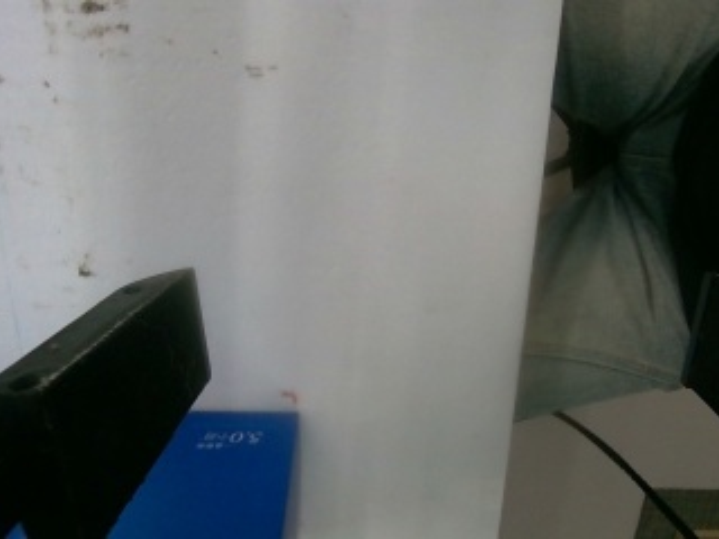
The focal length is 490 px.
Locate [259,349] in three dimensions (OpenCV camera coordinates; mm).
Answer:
(-59, 48, 296)

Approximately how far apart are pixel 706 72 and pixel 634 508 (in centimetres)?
110.7

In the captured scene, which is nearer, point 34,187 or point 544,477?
point 34,187

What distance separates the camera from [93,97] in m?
0.259

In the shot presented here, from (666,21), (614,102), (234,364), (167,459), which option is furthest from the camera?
(614,102)

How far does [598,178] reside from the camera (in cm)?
46.0

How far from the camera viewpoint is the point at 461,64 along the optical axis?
25.9 centimetres

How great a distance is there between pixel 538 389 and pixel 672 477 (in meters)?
0.955

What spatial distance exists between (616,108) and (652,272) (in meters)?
0.150

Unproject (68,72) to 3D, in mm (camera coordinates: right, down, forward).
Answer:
(-146, -99, 255)

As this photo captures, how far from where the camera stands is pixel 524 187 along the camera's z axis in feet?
0.906

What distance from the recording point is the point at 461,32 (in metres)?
0.255

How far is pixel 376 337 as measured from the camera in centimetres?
29.6

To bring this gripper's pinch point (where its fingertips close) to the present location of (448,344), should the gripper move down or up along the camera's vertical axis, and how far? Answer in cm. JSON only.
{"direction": "down", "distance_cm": 3.9}

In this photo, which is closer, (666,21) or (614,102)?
(666,21)

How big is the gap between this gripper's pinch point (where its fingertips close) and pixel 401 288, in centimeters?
17.7

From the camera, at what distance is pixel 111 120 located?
262mm

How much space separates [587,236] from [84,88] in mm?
392

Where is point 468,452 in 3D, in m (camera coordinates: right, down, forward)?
(0.073, 0.122, 0.319)

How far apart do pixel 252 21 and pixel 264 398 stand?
212 millimetres

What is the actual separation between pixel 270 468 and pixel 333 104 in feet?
0.635

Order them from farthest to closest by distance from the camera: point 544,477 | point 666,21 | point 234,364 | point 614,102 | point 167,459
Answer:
point 544,477 → point 614,102 → point 666,21 → point 234,364 → point 167,459

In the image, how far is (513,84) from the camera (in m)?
0.262

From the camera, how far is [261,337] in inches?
11.58

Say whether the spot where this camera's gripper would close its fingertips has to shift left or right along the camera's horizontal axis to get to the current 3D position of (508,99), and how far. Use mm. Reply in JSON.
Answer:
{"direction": "right", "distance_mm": 65}

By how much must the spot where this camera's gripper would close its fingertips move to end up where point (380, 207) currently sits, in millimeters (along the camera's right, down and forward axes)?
(-6, -43, 164)

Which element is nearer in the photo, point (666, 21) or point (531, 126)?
point (531, 126)
